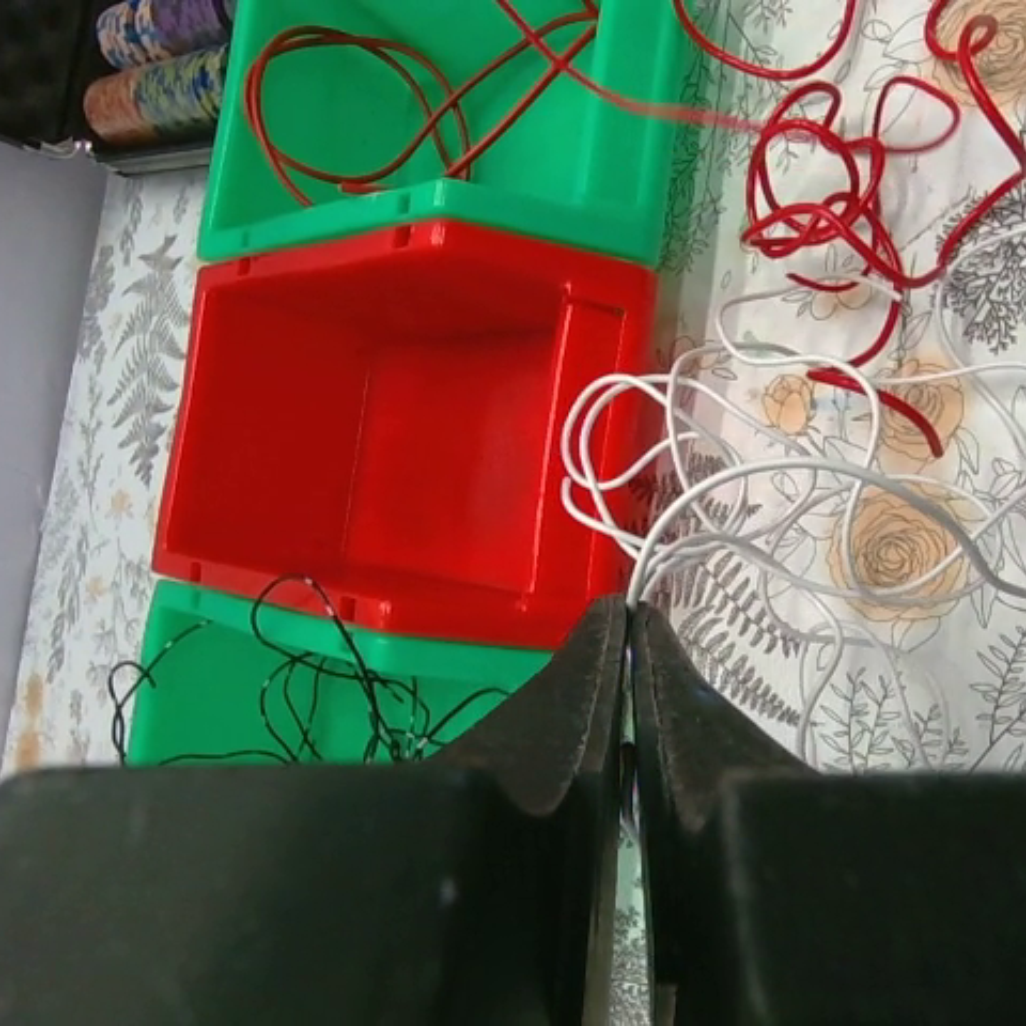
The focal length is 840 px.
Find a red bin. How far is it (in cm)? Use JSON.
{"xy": [385, 379], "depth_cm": 36.7}
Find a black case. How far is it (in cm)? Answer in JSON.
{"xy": [35, 48], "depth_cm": 49.7}
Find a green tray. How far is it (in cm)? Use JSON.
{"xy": [199, 710], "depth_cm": 32.2}
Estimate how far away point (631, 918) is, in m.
0.094
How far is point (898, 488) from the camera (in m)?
0.221
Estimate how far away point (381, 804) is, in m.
0.033
